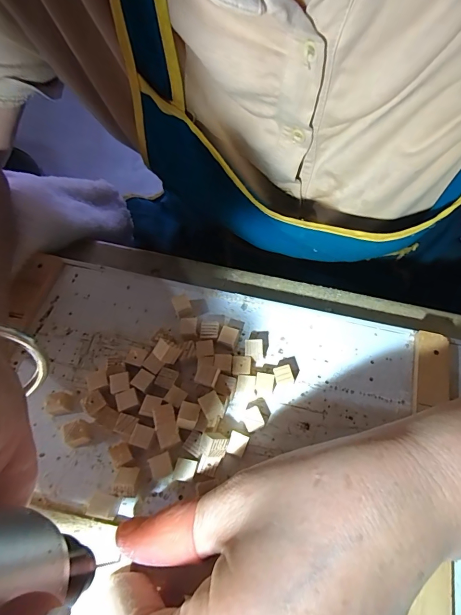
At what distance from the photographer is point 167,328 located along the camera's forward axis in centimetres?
23.7

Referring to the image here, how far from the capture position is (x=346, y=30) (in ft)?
0.529

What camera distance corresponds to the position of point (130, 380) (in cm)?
21.2

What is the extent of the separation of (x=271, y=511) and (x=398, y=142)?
195mm

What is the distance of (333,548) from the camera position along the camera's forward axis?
4.25 inches

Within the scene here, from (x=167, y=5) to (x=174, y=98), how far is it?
0.141 ft

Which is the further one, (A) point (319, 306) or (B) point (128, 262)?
(B) point (128, 262)

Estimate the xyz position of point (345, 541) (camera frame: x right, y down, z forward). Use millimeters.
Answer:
(35, 71, 109)

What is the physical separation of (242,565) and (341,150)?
0.213 m

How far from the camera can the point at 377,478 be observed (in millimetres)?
118

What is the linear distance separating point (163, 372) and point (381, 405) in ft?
0.409

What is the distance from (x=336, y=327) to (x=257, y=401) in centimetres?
6.9

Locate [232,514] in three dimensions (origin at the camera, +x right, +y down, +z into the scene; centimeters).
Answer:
(0.1, 7.6, 13.7)

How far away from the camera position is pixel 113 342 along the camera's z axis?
23.6 cm

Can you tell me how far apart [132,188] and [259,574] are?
1455 millimetres

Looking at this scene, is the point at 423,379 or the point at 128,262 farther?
the point at 128,262

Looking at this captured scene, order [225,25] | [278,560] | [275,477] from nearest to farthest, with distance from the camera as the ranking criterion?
[278,560] < [275,477] < [225,25]

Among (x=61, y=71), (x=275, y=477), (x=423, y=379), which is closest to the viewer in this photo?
(x=275, y=477)

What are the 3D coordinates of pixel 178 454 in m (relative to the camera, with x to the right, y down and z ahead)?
(-0.025, 0.075, 0.192)

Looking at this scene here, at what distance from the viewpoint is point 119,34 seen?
0.651 ft

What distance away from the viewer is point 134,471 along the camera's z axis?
190mm

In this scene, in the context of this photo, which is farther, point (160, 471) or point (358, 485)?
point (160, 471)

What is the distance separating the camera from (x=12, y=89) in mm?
237
